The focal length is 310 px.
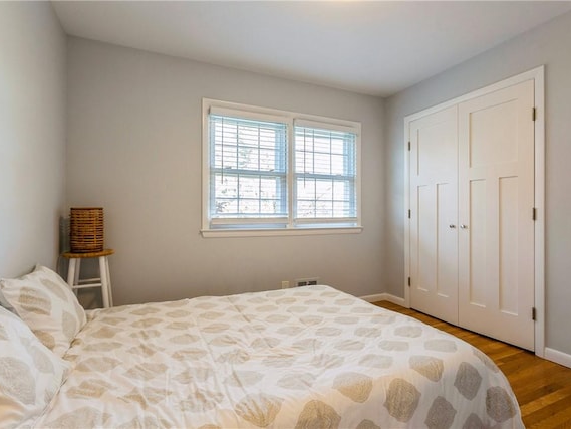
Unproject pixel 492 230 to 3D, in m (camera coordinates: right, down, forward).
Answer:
(1.76, 0.14, 2.63)

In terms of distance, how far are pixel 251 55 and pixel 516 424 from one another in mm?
2991

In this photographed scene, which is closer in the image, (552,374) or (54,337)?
(54,337)

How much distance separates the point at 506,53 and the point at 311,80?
1.72m

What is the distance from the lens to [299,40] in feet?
8.33

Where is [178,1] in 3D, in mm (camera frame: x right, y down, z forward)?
(-702, -1395, 2079)

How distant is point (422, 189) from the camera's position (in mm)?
3302

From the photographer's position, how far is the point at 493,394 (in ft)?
4.17

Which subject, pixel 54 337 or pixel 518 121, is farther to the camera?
pixel 518 121

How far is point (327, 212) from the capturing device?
11.5 ft

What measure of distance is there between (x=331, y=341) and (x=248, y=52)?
95.0 inches

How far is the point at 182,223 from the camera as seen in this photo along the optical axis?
2.84 meters

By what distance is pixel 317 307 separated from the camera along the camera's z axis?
6.69ft

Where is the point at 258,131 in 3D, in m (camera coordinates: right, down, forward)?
(-0.27, -0.83, 3.14)

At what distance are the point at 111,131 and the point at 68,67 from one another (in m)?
0.55

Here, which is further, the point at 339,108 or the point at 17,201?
the point at 339,108

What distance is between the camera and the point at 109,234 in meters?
2.62

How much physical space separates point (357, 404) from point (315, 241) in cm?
235

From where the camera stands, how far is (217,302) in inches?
85.8

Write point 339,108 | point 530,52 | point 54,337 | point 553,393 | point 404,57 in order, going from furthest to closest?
point 339,108, point 404,57, point 530,52, point 553,393, point 54,337

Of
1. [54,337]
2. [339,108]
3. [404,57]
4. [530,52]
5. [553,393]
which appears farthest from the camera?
[339,108]

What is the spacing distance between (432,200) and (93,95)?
322 centimetres

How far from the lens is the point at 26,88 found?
68.6 inches
